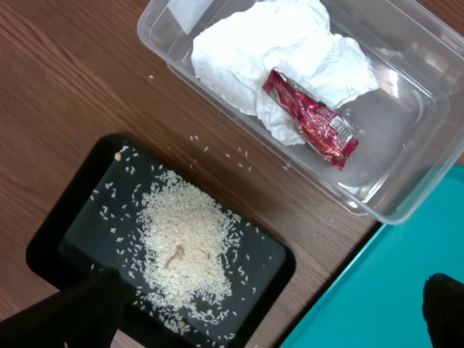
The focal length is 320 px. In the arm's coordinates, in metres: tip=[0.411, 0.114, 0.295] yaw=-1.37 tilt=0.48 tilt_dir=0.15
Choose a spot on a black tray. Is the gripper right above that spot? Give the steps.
Black tray: at (73, 246)
Spot straight below the gripper: (268, 207)
Gap right in the picture ~ -0.244 m
Gap up in the picture ~ -0.051 m
Picture right, in the arm's axes = (cos(yaw), sin(yaw)) = (cos(-1.37), sin(-1.37)) = (0.199, -0.980)
Picture up, in the arm's axes = (-sin(yaw), cos(yaw)) = (0.980, 0.199)
Move = gap right * picture right + gap up * picture up = -0.244 * (0.199, -0.980) + (-0.051) * (0.980, 0.199) = (-0.099, 0.229) m
New position = tip + move = (0.411, 0.114) + (-0.099, 0.229) = (0.312, 0.343) m
Distance to move = sqrt((-0.099)**2 + 0.229**2) = 0.249 m
Lined up (within 0.02 m)? 0.249 >= 0.02, so no
